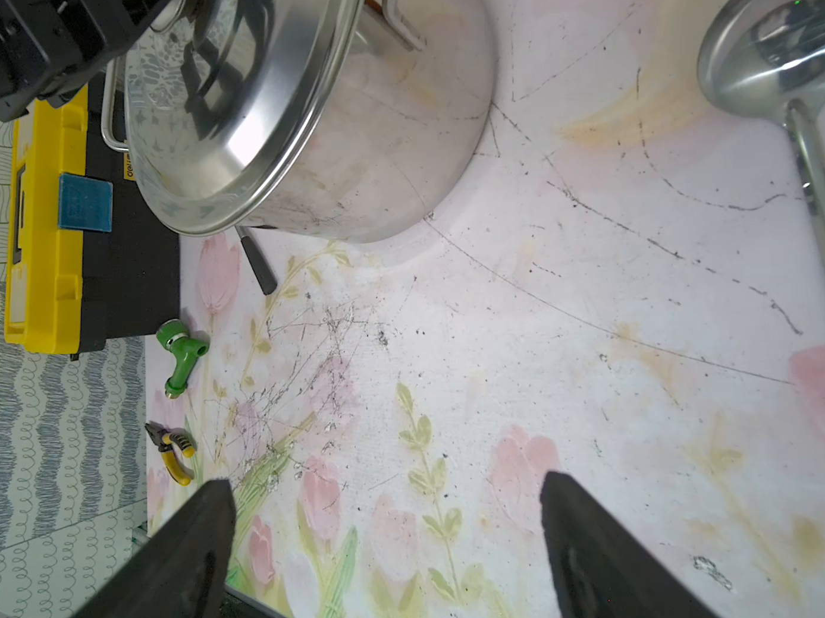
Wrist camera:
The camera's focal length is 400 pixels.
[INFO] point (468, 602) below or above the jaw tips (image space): below
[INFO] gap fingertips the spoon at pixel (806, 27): 260 millimetres
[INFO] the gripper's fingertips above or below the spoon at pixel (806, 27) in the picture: below
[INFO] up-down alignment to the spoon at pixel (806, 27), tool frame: 99 millimetres up
